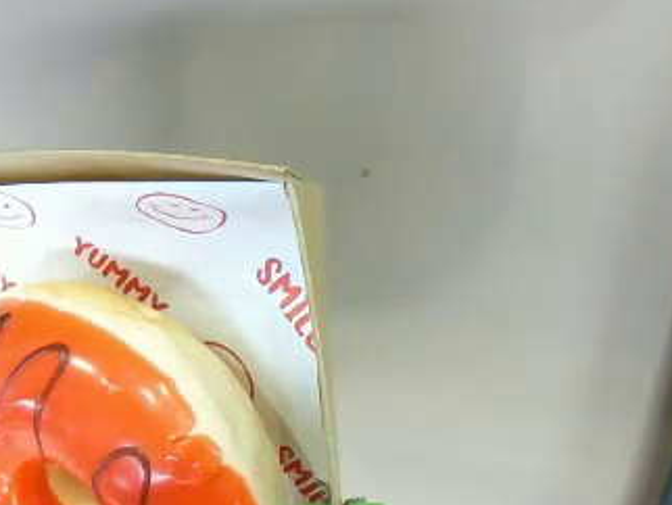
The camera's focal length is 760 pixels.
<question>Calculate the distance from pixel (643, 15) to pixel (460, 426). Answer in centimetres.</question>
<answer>18.9 cm.</answer>
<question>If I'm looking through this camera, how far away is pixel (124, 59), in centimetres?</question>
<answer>28.9 cm.</answer>
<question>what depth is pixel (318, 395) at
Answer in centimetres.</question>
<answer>14.0 cm.</answer>
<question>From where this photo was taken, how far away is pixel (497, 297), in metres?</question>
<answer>0.302 m.</answer>
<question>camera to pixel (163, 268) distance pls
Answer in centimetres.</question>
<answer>13.1 cm.</answer>
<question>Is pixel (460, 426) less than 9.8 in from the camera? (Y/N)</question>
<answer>N.</answer>
